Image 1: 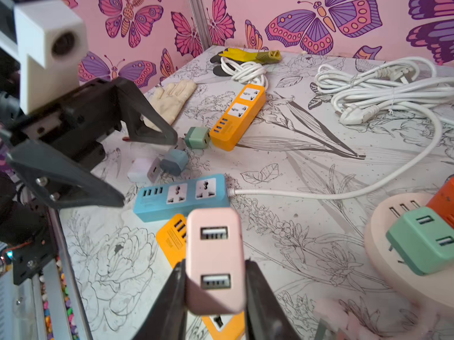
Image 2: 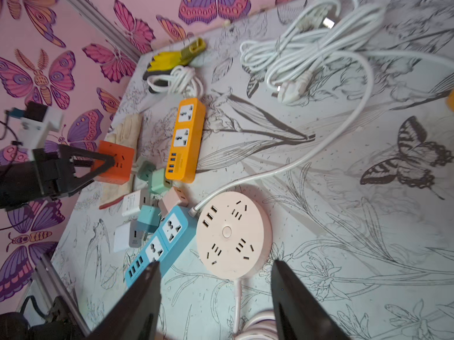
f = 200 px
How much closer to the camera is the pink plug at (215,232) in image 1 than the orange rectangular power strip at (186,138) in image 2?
0.290 m
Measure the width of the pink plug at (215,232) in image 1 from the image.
0.025 m
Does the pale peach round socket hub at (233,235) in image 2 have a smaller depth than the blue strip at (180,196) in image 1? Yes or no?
Yes
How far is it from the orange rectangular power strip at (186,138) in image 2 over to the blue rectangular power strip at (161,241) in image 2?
0.178 m
